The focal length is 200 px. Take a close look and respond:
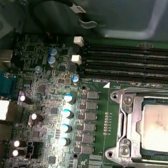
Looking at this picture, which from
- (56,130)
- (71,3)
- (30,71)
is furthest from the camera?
(30,71)

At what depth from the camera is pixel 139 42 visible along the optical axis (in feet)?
0.676

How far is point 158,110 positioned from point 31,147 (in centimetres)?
12.2

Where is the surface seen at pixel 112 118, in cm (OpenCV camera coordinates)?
(2.7, 3.4, 18.8)

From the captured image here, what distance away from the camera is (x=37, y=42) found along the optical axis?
0.224 metres

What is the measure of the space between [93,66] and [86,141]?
0.074 m

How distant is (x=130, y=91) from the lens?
19.0 cm

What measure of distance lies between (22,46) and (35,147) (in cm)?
10.8

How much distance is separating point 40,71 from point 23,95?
2.9 cm

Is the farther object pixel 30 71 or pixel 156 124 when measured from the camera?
pixel 30 71

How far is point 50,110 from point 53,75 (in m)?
0.036

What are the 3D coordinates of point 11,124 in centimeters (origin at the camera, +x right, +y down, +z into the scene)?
(-6.8, 3.9, 19.7)

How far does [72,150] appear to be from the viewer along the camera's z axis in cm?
18.6

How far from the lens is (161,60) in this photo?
0.639ft

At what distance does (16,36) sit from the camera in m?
0.229

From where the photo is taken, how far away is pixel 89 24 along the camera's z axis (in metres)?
0.197

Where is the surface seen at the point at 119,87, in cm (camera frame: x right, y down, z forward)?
(3.6, 0.4, 19.6)

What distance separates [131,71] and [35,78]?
9.9cm

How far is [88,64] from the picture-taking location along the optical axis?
0.204 metres

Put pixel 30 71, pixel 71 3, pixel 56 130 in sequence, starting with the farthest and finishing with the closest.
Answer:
pixel 30 71, pixel 56 130, pixel 71 3

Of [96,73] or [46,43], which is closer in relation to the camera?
[96,73]

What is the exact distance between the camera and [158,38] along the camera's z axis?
0.201 meters
